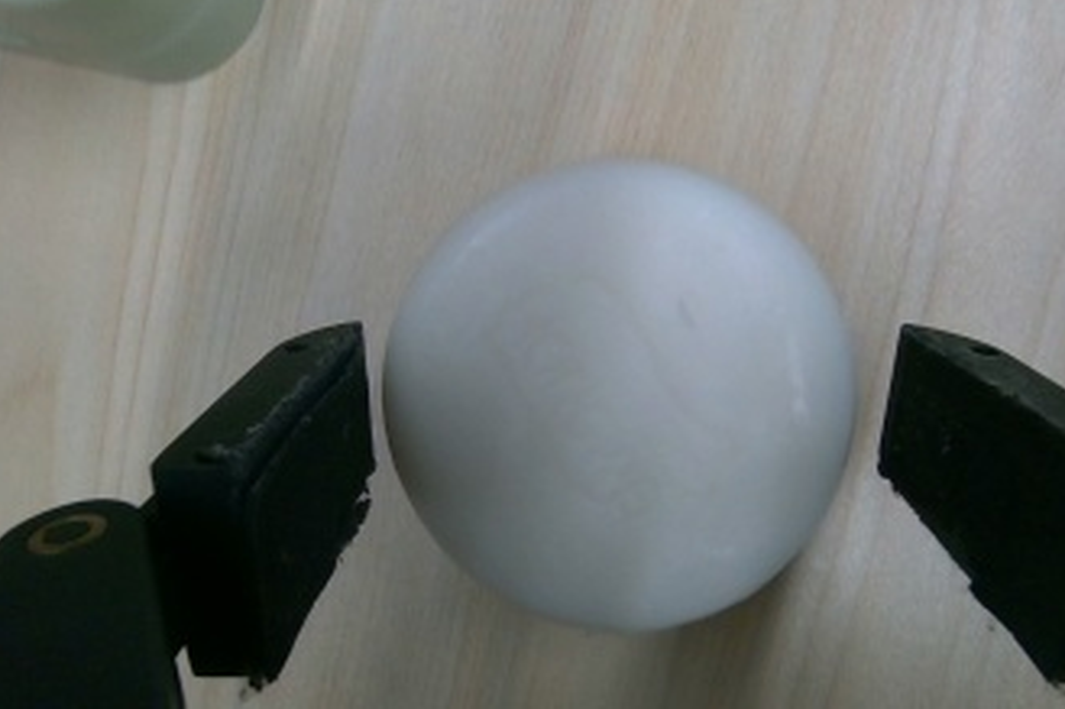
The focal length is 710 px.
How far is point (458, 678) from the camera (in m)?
0.134
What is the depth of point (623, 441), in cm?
9.1
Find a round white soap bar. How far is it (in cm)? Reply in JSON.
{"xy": [619, 360], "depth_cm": 9.1}
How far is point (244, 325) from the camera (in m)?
0.135
